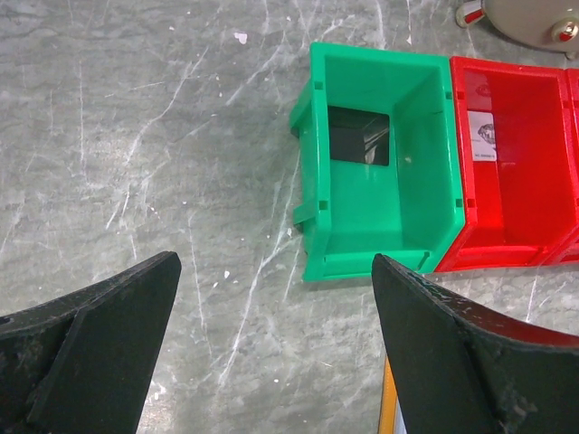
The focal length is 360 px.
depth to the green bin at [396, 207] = 13.8 in
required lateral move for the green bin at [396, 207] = right
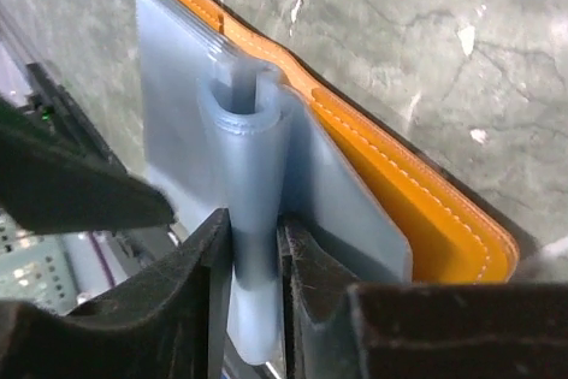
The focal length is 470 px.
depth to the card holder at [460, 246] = 3.7 in
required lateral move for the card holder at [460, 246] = right
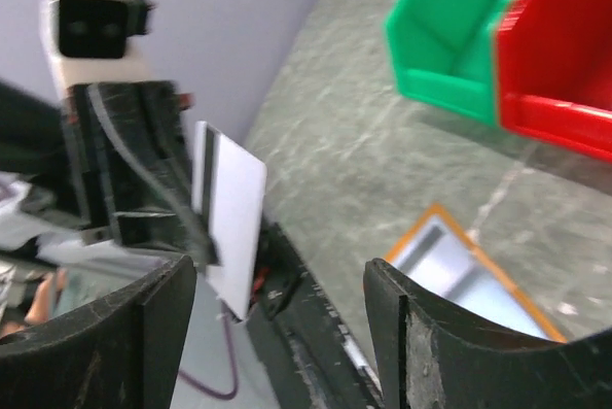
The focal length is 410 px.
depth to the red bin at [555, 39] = 9.6 in
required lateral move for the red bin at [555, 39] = right
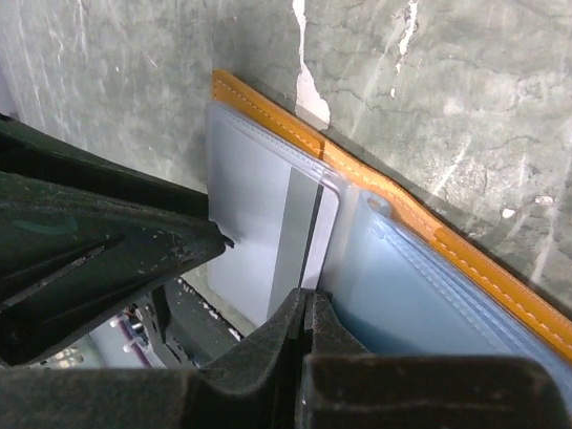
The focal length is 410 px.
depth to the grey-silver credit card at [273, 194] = 5.9 in
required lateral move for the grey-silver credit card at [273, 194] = left
